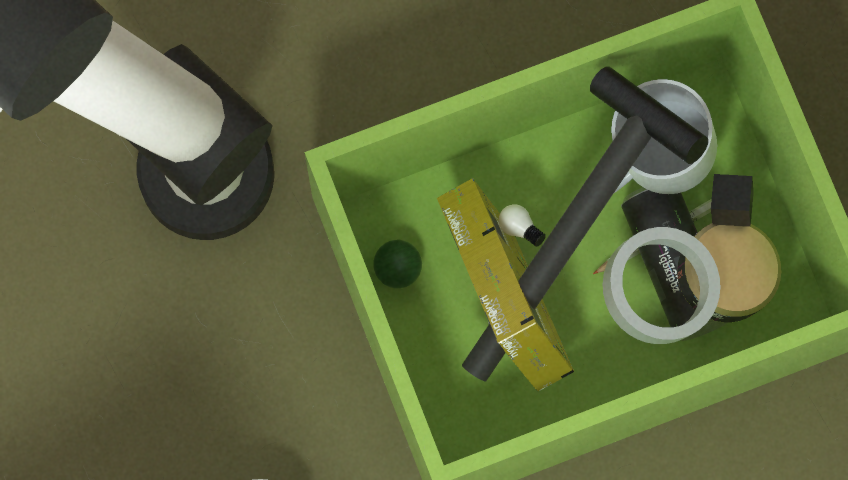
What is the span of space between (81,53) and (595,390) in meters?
0.85

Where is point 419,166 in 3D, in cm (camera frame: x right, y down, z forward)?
(-0.4, -6.5, 271.2)

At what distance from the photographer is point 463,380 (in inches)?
105.99

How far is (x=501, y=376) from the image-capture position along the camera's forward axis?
2.69 metres

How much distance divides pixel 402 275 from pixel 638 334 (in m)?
0.22

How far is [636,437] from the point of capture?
2684 millimetres

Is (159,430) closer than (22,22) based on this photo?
No

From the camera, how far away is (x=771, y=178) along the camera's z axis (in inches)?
107.44

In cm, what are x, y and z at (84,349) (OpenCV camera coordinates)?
(-29.8, 9.6, 270.2)

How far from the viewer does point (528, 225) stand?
263.1 centimetres

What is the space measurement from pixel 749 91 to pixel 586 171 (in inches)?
6.38

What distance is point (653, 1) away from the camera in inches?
108.91

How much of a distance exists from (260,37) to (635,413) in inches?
19.88

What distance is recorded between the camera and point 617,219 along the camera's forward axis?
8.930 feet

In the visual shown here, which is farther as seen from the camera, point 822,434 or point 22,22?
point 822,434

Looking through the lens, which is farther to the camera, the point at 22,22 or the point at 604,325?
the point at 604,325

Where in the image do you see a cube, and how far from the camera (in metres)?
[732,200], 2.604 metres

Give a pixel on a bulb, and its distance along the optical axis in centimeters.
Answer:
(520, 224), 263.0 centimeters

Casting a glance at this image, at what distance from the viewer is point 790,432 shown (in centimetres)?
268.5
